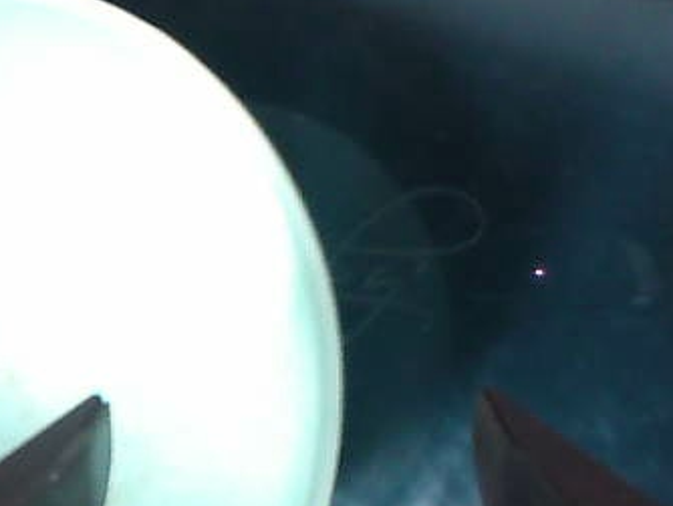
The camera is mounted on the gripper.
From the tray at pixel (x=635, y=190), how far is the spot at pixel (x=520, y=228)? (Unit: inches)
0.8 inches
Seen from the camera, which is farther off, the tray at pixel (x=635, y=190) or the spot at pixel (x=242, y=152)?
the tray at pixel (x=635, y=190)
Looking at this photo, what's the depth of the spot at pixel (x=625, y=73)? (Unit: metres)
0.164 metres
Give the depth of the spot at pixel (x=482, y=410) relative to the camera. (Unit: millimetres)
120 millimetres
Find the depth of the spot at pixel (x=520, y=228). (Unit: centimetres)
16.7 centimetres
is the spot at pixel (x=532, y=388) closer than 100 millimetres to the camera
no
